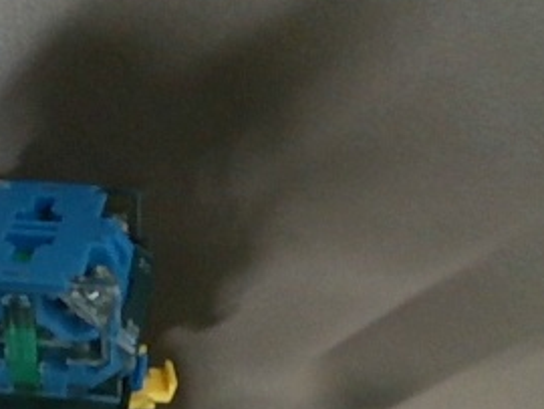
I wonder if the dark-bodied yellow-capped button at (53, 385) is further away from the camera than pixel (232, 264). no
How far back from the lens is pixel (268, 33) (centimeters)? 12.1 cm
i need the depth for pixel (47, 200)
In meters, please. 0.131 m
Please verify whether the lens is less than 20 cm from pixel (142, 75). yes
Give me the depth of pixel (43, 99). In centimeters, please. 12.6 cm
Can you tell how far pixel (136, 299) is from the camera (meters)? 0.130 m
